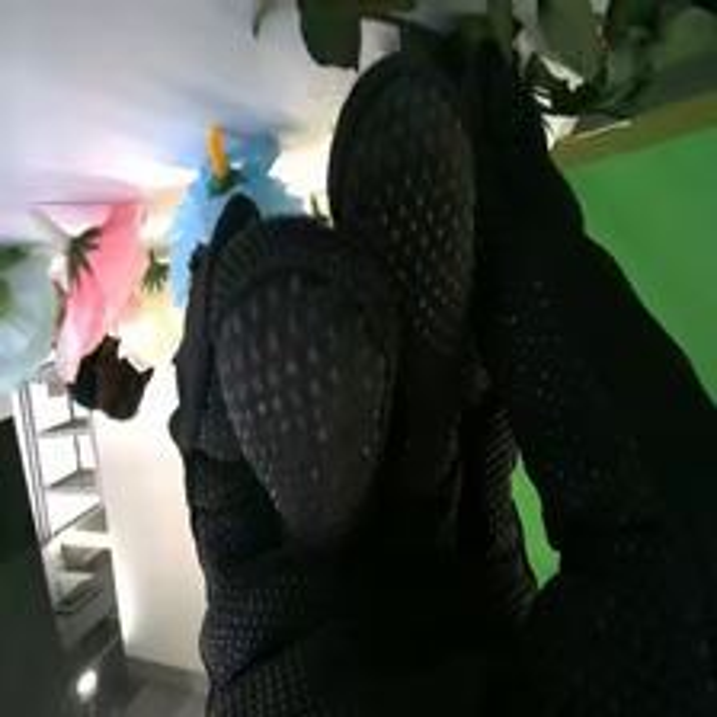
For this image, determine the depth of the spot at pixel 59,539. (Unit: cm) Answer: 408.7cm.
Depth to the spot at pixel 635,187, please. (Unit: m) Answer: 1.052m.
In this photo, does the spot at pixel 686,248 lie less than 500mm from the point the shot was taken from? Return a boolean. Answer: False
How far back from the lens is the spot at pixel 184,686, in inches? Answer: 125.9in.
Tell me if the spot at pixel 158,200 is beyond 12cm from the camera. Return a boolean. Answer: True
